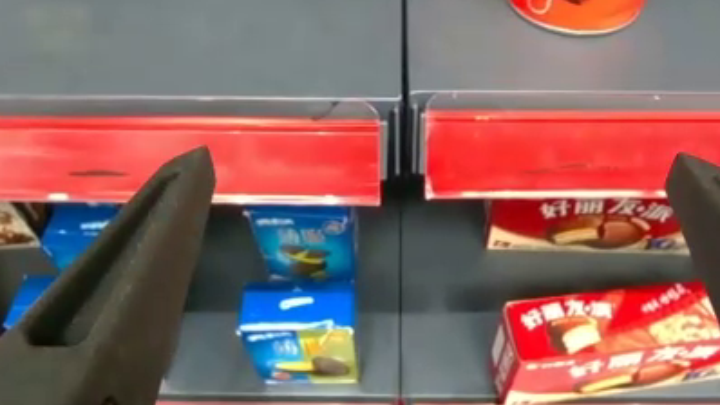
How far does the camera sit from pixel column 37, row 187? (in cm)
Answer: It's roughly 27.7 cm from the lens.
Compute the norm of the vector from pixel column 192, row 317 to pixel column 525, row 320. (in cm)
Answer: Approximately 34.1 cm.
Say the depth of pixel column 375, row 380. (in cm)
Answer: Maybe 58.4 cm.
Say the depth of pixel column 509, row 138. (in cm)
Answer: The depth is 24.7 cm.
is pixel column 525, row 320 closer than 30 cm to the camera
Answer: No.
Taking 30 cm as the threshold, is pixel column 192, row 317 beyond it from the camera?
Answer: Yes.
